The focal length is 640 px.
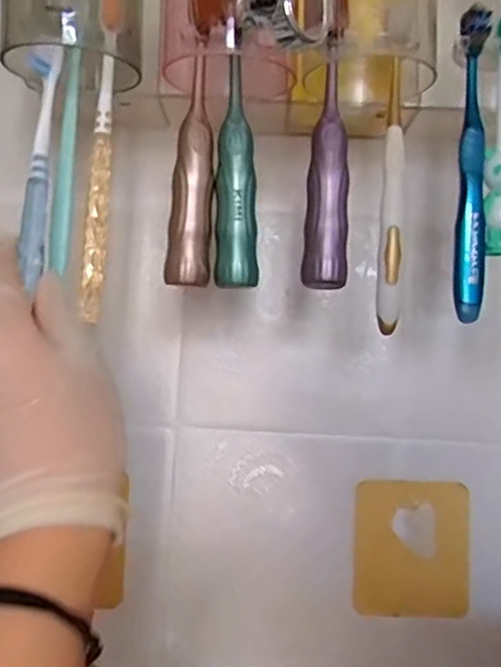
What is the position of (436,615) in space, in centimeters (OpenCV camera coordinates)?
(12.1, 18.3, 40.6)

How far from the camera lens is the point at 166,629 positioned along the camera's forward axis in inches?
16.29

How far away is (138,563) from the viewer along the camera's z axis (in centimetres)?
42.0

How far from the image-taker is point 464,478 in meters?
0.418

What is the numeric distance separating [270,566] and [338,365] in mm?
141

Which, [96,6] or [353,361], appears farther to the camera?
[353,361]

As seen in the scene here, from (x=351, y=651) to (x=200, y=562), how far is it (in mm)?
112

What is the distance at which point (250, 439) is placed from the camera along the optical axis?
42.7cm

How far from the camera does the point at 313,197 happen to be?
0.344m

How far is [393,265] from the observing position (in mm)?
339

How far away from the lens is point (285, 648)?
41.1 cm

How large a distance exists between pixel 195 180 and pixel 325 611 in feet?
0.932

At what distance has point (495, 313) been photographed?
43.2 cm

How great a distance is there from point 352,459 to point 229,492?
8.5 centimetres

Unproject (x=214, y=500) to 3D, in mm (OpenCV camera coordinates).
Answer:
(-24, 111, 426)

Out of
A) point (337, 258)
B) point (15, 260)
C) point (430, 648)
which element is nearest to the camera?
point (15, 260)

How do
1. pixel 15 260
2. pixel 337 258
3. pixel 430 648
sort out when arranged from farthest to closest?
pixel 430 648, pixel 337 258, pixel 15 260

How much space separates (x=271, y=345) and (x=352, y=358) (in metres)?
0.056

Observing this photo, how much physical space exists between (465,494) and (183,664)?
0.213 meters

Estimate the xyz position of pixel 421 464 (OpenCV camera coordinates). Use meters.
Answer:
(0.115, 0.088, 0.421)

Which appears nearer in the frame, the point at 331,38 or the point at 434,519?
the point at 331,38

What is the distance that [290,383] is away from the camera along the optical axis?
0.439 m

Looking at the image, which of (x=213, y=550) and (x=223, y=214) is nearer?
(x=223, y=214)
